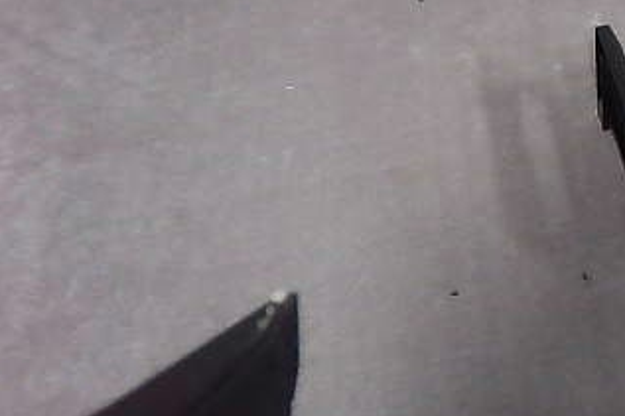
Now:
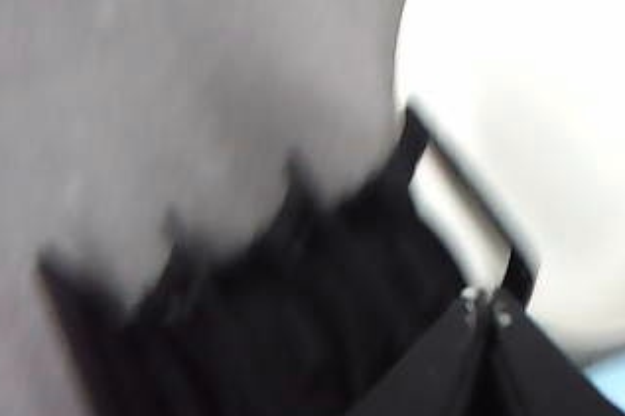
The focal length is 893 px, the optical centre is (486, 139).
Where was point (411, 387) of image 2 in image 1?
on the gripper
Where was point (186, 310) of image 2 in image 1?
out of view
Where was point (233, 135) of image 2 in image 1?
out of view
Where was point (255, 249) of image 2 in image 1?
out of view
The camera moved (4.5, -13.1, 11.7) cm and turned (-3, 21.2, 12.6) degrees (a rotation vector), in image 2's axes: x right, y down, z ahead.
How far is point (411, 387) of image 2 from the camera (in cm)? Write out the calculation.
Same point in image 1: it moves with the camera, so can't triangulate
Depth by eye ≈ 9.9 cm
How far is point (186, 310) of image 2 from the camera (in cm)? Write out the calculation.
Same point in image 1: out of view, so can't triangulate
Depth by eye ≈ 40.5 cm
